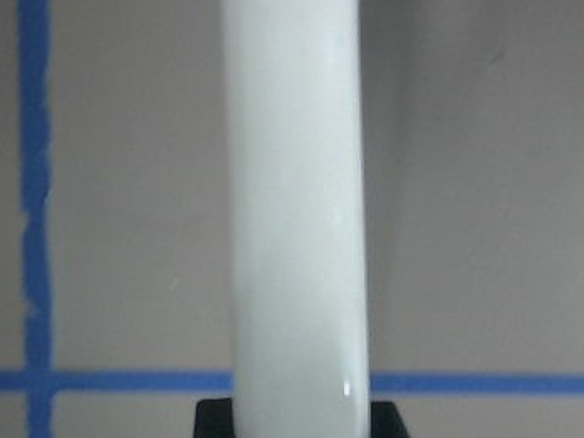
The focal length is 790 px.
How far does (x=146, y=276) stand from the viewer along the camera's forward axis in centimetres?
27.1

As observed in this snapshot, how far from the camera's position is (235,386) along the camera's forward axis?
137mm

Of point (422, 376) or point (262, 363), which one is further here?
point (422, 376)

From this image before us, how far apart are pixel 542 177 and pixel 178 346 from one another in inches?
5.69

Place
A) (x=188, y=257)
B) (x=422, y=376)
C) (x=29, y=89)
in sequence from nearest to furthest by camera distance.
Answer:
(x=29, y=89) < (x=188, y=257) < (x=422, y=376)

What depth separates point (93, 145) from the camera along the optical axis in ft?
0.831

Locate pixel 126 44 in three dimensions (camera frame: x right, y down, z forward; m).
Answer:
(-0.052, -0.054, 0.245)

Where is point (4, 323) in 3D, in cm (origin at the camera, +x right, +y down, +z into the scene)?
(-10.1, 3.6, 26.8)

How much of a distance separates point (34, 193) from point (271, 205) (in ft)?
0.484

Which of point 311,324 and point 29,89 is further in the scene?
point 29,89

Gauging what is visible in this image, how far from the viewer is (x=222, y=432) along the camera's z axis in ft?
0.462

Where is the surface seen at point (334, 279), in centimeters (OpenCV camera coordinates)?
(0.7, 1.0, 13.3)

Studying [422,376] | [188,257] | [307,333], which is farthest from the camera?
[422,376]

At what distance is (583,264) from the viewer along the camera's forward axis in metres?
0.304

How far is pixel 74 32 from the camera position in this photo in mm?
241

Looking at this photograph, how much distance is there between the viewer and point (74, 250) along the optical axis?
0.264 m

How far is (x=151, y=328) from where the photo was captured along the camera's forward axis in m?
0.278

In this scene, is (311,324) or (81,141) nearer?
(311,324)

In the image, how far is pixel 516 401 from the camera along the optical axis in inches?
12.59

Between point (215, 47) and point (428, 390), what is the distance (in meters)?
0.156

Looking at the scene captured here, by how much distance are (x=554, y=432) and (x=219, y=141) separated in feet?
0.615

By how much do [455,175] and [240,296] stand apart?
6.46 inches
